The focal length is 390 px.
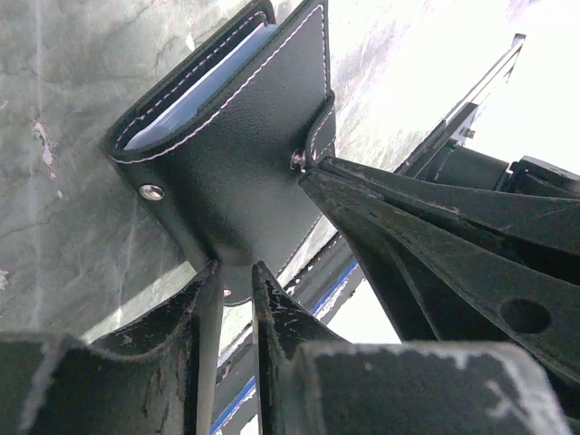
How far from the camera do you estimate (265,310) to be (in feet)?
0.306

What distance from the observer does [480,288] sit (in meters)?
0.101

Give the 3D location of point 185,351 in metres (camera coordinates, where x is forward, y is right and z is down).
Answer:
(0.075, -0.021, 0.026)

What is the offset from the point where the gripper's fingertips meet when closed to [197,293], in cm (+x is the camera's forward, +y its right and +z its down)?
(-4.3, -0.5, 0.2)

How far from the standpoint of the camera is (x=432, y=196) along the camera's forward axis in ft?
0.393

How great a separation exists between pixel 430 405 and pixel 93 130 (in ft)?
0.310

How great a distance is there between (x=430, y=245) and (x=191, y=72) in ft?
0.269

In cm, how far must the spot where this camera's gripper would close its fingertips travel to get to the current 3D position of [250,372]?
14.2

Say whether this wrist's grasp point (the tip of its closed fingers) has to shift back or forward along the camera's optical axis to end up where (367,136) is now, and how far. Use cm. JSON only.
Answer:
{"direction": "forward", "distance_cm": 10.3}

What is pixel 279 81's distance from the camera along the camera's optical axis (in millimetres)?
117

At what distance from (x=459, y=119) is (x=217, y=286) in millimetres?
378

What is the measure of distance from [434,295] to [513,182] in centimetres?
29.3

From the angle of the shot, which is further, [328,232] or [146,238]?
[328,232]

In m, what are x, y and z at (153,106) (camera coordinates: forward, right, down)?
(0.102, -0.037, -0.030)

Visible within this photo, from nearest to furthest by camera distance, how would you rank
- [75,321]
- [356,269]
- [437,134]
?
[75,321]
[356,269]
[437,134]

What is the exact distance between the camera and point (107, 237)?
0.113m

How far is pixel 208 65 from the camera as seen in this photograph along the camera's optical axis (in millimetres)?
111

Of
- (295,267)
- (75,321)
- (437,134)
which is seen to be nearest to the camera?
(75,321)

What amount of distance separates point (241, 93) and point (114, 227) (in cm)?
5.5

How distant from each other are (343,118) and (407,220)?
0.347 ft

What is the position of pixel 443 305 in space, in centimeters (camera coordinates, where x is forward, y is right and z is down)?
(12.2, 4.6, 2.7)

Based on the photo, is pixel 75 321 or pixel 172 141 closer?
pixel 172 141

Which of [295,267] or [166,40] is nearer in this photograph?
[166,40]

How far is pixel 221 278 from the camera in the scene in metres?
0.147

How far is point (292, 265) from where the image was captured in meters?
0.242

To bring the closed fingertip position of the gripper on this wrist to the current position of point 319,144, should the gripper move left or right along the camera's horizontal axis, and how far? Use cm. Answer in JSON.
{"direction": "right", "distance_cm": 3.2}

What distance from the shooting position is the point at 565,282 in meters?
0.094
